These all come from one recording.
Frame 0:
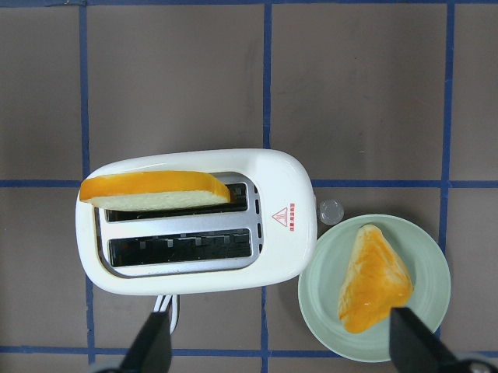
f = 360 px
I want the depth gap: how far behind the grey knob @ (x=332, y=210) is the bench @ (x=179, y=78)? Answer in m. 0.139m
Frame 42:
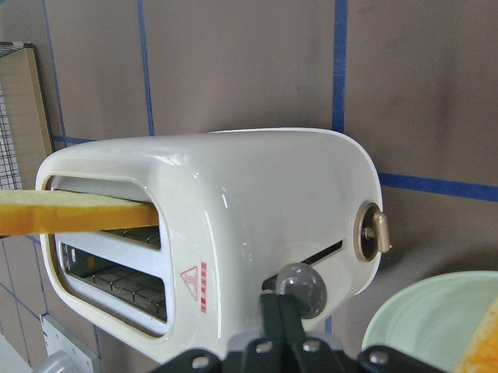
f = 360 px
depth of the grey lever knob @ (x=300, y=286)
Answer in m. 0.151m
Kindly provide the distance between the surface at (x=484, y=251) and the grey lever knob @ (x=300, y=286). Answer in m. 0.160m
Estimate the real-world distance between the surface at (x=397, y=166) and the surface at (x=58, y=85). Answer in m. 0.531m
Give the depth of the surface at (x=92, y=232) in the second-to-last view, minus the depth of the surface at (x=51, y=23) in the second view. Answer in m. -0.211m
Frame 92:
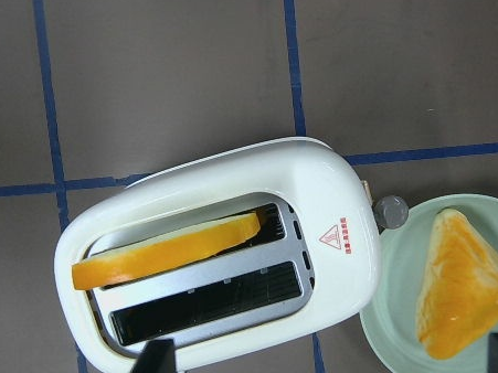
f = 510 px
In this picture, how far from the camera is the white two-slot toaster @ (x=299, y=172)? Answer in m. 0.338m
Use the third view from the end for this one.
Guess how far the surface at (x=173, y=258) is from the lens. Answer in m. 0.345m
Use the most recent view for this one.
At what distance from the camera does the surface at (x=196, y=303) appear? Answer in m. 0.365m
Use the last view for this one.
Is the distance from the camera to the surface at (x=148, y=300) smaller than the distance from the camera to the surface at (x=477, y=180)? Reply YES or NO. YES
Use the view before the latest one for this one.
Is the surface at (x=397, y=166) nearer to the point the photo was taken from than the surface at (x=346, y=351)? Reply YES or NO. YES
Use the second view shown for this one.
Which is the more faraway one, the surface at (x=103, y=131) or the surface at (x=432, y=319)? the surface at (x=103, y=131)
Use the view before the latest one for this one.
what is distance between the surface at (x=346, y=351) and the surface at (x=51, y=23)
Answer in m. 0.592m
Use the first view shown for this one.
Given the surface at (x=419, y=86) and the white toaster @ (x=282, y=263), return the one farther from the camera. the surface at (x=419, y=86)
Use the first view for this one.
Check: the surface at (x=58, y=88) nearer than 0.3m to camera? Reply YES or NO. NO
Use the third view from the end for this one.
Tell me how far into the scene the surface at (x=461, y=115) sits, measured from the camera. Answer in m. 0.477m
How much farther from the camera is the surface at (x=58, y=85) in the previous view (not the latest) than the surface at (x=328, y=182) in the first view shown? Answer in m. 0.077m
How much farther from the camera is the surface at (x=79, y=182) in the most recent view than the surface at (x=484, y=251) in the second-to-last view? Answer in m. 0.292m
